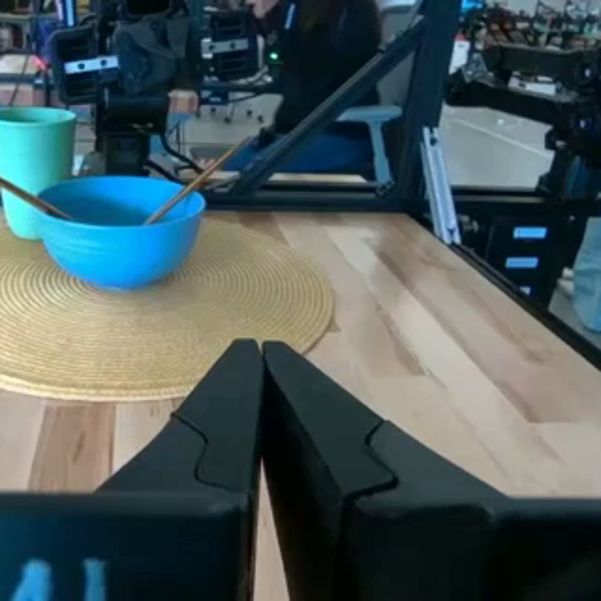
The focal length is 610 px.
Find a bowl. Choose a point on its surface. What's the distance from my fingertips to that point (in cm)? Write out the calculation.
Where the fingertips would meet: pixel (268, 376), depth ≈ 11.0 cm
Bowl: pixel (119, 252), depth ≈ 52.8 cm
Forward = object depth − fingertip depth = 52.8 − 11.0 = 41.8 cm
Right of the fingertips ≈ -9.1 cm
Down from the fingertips ≈ -3.4 cm
Straight-line distance = √(forward² + right² + down²) = √(41.8² + (-9.1)² + (-3.4)²) = 42.9 cm
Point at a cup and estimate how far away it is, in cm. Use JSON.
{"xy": [30, 130], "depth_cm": 61.9}
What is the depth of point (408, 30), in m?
0.763
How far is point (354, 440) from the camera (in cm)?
6.9
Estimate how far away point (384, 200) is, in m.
0.862
